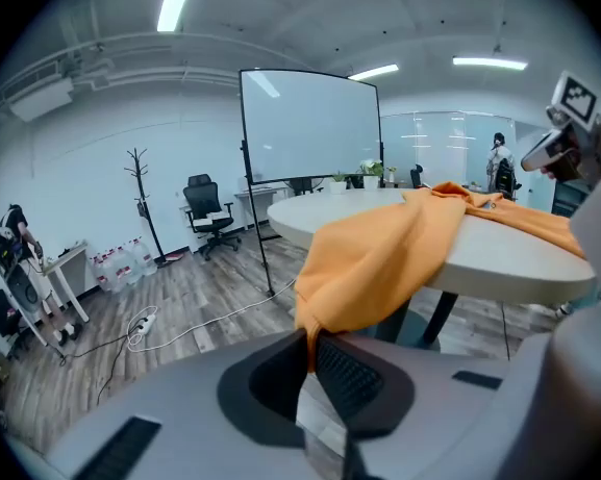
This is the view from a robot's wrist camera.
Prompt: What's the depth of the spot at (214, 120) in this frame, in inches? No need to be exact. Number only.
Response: 88

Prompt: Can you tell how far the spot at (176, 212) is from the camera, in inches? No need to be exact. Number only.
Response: 83

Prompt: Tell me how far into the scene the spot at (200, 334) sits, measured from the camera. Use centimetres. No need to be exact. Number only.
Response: 87

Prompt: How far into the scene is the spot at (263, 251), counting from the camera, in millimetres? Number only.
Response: 1311

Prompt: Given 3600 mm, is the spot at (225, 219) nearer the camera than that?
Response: yes

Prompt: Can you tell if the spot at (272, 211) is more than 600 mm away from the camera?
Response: no

